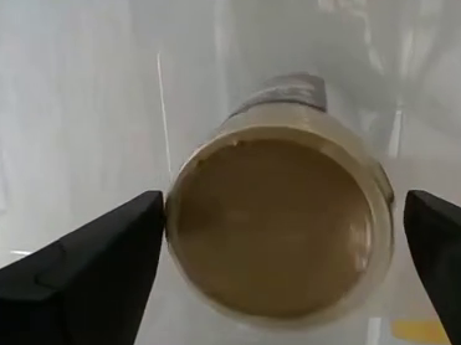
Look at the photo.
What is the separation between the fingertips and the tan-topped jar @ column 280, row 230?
0.8 centimetres
